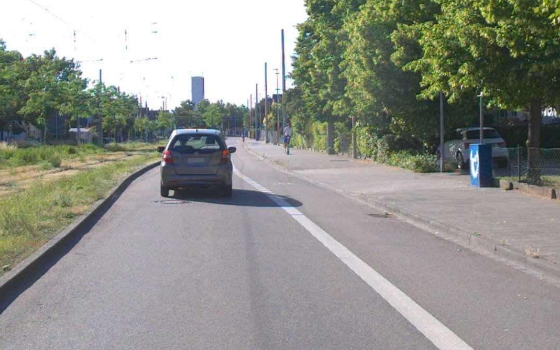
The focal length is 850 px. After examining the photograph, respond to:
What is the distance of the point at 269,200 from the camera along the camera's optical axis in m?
18.7

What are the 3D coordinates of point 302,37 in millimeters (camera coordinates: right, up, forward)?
(1170, 6914, 44476)

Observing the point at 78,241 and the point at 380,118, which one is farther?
the point at 380,118

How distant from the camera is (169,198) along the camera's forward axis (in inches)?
740

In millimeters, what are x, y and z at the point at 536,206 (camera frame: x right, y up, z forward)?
(4519, -520, 15265)

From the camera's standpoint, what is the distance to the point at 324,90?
128 feet

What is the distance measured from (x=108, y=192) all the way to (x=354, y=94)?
1536cm

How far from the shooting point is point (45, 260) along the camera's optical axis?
31.1ft

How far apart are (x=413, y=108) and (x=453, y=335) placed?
23282mm

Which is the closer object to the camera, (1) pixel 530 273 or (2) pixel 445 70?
(1) pixel 530 273

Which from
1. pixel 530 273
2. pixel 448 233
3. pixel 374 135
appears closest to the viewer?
pixel 530 273

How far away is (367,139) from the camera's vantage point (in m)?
38.4

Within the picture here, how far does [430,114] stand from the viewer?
97.2 feet

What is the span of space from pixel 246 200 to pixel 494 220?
651 cm

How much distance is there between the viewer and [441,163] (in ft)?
95.9

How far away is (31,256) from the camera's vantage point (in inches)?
359

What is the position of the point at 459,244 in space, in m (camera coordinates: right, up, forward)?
(2.45, -0.90, 11.80)

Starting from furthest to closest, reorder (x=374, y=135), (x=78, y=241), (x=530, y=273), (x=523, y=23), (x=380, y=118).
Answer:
(x=374, y=135) > (x=380, y=118) > (x=523, y=23) > (x=78, y=241) > (x=530, y=273)

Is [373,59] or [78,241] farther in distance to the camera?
[373,59]

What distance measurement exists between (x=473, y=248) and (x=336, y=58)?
26.1 m

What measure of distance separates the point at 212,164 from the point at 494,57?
21.8 feet

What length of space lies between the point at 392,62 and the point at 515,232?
690 inches

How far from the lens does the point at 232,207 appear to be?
55.6 ft
